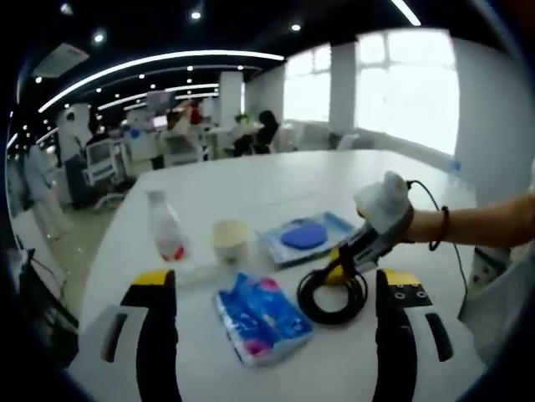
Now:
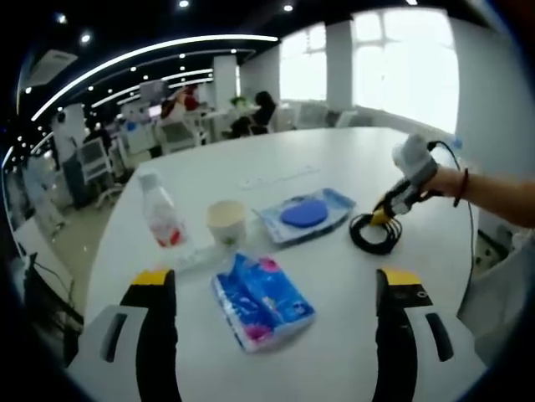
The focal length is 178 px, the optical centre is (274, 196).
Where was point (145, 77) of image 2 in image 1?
[153, 86]
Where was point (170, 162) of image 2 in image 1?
[174, 175]
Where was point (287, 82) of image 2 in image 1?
[290, 102]
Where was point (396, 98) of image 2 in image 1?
[397, 120]
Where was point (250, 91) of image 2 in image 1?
[254, 109]
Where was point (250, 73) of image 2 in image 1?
[255, 91]
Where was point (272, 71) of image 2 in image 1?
[276, 90]
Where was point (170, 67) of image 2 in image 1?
[177, 78]
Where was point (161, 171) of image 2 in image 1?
[166, 185]
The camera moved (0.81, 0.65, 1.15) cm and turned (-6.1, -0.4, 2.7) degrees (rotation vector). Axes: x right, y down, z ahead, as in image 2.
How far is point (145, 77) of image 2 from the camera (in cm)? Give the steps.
Match in image 1: (153, 86)
Lens distortion: too large to triangulate
Depth ≈ 367.3 cm
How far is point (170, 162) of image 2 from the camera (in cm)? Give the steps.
Match in image 1: (174, 175)
Lens distortion: too large to triangulate
Depth ≈ 73.8 cm
